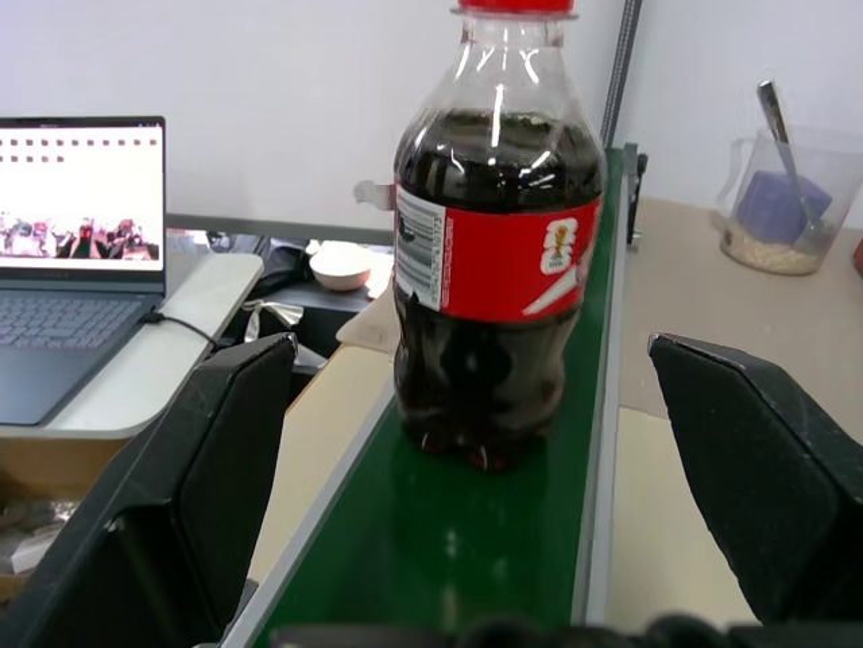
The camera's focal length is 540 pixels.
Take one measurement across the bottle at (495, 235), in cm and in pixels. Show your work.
Physical size ~ 6.2 cm
Edge pixels: (395, 235), (595, 235)
Size in pixels = 595 - 395 = 200 px
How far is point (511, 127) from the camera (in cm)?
15.0
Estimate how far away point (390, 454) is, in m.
0.179
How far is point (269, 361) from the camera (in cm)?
8.9
